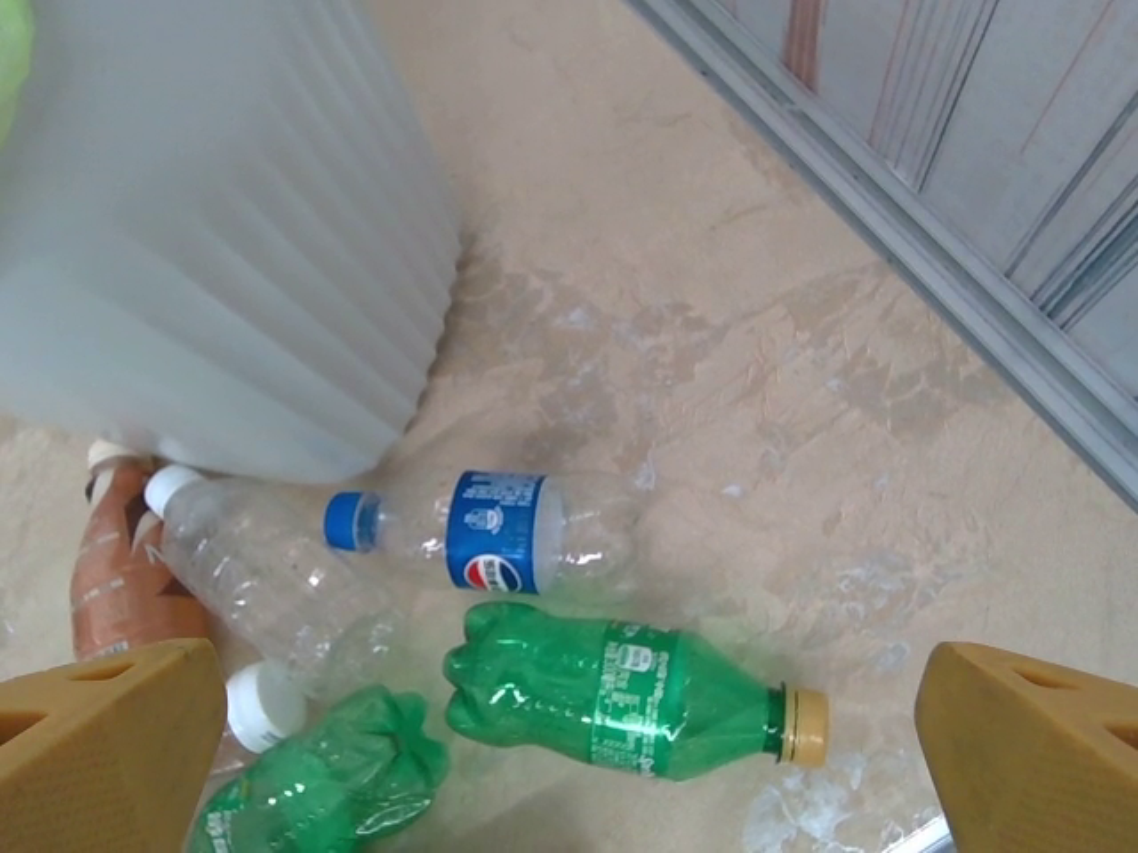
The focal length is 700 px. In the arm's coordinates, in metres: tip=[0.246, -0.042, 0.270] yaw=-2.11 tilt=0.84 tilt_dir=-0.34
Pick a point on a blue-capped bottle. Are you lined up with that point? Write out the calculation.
Blue-capped bottle: at (539, 534)
Where the gripper would land if lowered vertically: (683, 676)
Offset right in the picture ≈ -0.060 m
Offset up in the picture ≈ 0.060 m
Picture right, in the arm's axes = (cos(yaw), sin(yaw)) = (cos(-2.11), sin(-2.11)) = (-0.513, -0.858)
Picture up, in the arm's axes = (-sin(yaw), cos(yaw)) = (0.858, -0.513)
Move = offset right × picture right + offset up × picture up = -0.060 × (-0.513, -0.858) + 0.060 × (0.858, -0.513) = (0.082, 0.021) m
Goal = tip + move = (0.246, -0.042) + (0.082, 0.021) = (0.328, -0.021) m
Distance to move = √(0.082² + 0.021²) = 0.085 m
Lined up (within 0.02 m)? 0.085 ≥ 0.02, so no
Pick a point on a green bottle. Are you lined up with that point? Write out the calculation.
Green bottle: at (646, 701)
Where the gripper would land if lowered vertically: (683, 676)
Offset right in the picture ≈ -0.015 m
Offset up in the picture ≈ -0.009 m
Picture right, in the arm's axes = (cos(yaw), sin(yaw)) = (cos(-2.11), sin(-2.11)) = (-0.513, -0.858)
Picture up, in the arm's axes = (-sin(yaw), cos(yaw)) = (0.858, -0.513)
Move = offset right × picture right + offset up × picture up = -0.015 × (-0.513, -0.858) + (-0.009) × (0.858, -0.513) = (0.000, 0.017) m
Goal = tip + move = (0.246, -0.042) + (0.000, 0.017) = (0.246, -0.025) m
Distance to move = √(0.000² + 0.017²) = 0.017 m
Lined up (within 0.02 m)? 0.017 < 0.02, so yes
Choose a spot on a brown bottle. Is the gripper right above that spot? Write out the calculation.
Brown bottle: at (128, 603)
Where the gripper would land if lowered vertically: (683, 676)
Offset right in the picture ≈ -0.272 m
Offset up in the picture ≈ 0.033 m
Picture right, in the arm's axes = (cos(yaw), sin(yaw)) = (cos(-2.11), sin(-2.11)) = (-0.513, -0.858)
Picture up, in the arm's axes = (-sin(yaw), cos(yaw)) = (0.858, -0.513)
Move = offset right × picture right + offset up × picture up = -0.272 × (-0.513, -0.858) + 0.033 × (0.858, -0.513) = (0.168, 0.216) m
Goal = tip + move = (0.246, -0.042) + (0.168, 0.216) = (0.414, 0.174) m
Distance to move = √(0.168² + 0.216²) = 0.274 m
Lined up (within 0.02 m)? 0.274 ≥ 0.02, so no
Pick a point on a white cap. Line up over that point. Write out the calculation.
White cap: at (267, 702)
Where the gripper would land if lowered vertically: (683, 676)
Offset right in the picture ≈ -0.193 m
Offset up in the picture ≈ -0.013 m
Picture right, in the arm's axes = (cos(yaw), sin(yaw)) = (cos(-2.11), sin(-2.11)) = (-0.513, -0.858)
Picture up, in the arm's axes = (-sin(yaw), cos(yaw)) = (0.858, -0.513)
Move = offset right × picture right + offset up × picture up = -0.193 × (-0.513, -0.858) + (-0.013) × (0.858, -0.513) = (0.088, 0.172) m
Goal = tip + move = (0.246, -0.042) + (0.088, 0.172) = (0.334, 0.130) m
Distance to move = √(0.088² + 0.172²) = 0.193 m
Already lined up (within 0.02 m)? 0.193 ≥ 0.02, so no
